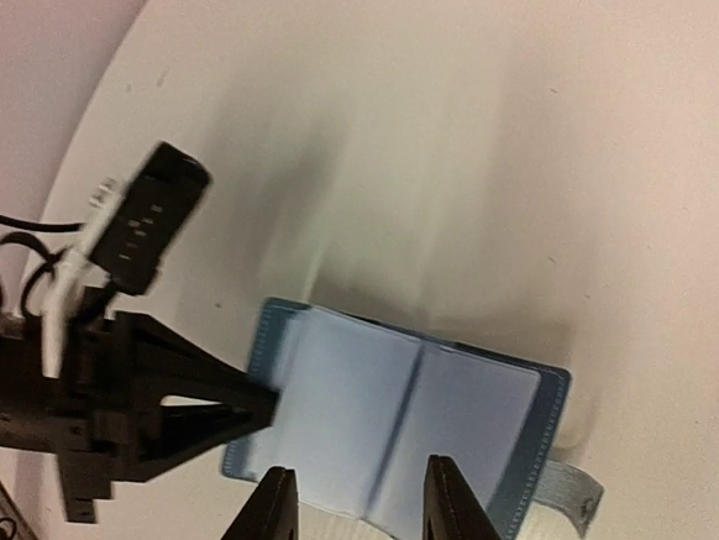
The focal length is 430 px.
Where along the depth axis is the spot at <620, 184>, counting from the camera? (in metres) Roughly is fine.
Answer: The z-distance from the camera to the spot at <620, 184> is 0.19m.
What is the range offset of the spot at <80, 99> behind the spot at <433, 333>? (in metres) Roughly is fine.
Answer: The depth of the spot at <80, 99> exceeds that of the spot at <433, 333> by 0.23m.
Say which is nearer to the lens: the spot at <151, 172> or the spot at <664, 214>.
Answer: Looking at the spot at <151, 172> and the spot at <664, 214>, what sits nearer the lens is the spot at <151, 172>.
